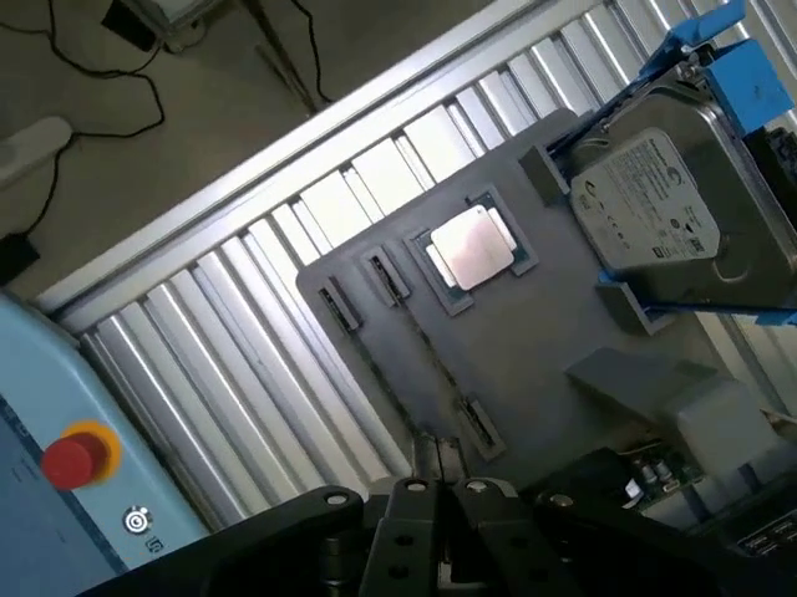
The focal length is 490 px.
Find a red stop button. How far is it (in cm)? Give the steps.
Pixel: (76, 459)
Edges: (67, 437), (83, 485)
Size in the image = √((83 - 67)² + (485 - 437)²) = 51 px
True size ≈ 2.8 cm
Depth = focal length × true size / size in the image = 490 × 2.8 / 51 = 26.9 cm
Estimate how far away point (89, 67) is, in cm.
114.0
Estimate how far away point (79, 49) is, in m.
1.139
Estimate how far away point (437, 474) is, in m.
0.124
